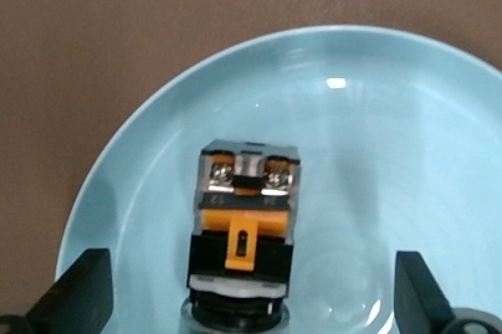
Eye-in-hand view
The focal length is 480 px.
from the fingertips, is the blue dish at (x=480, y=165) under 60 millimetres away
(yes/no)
No

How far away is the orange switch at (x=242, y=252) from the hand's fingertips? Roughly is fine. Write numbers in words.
Thirty-one millimetres

